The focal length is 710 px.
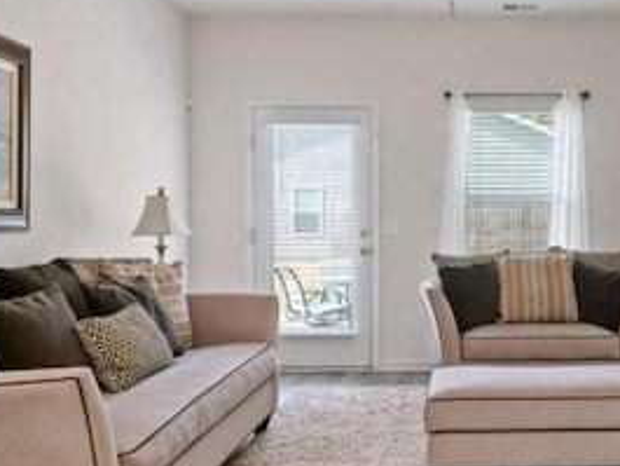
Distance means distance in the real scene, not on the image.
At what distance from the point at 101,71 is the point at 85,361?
2139mm

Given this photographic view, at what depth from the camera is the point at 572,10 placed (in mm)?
4847

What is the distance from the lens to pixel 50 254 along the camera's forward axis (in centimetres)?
390

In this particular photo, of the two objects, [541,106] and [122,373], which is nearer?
[122,373]

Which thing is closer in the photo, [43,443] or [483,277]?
[43,443]

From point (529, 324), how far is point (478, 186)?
4.79 ft

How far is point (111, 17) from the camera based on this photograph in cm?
452

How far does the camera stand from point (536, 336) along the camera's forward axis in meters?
3.83

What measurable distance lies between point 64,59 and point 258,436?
2204mm

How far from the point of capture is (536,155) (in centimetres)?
515

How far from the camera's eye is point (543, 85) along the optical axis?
5.11m

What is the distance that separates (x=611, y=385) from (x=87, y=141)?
3.09m

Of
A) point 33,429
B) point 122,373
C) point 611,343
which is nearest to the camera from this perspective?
point 33,429

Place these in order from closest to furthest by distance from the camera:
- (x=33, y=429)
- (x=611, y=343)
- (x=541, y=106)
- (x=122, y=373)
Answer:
(x=33, y=429), (x=122, y=373), (x=611, y=343), (x=541, y=106)

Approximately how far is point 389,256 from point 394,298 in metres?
0.32

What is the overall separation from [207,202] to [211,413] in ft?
9.88

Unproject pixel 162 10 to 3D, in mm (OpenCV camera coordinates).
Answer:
(-967, -1541, 5221)

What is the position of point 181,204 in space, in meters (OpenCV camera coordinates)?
(-0.90, -0.21, 5.52)

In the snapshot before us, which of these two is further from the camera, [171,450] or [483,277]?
[483,277]

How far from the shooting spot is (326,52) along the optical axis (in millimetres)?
5426

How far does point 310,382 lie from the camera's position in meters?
5.01

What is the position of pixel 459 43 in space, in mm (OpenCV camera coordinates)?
(1144, -1433, 5223)

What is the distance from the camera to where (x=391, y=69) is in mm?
5327
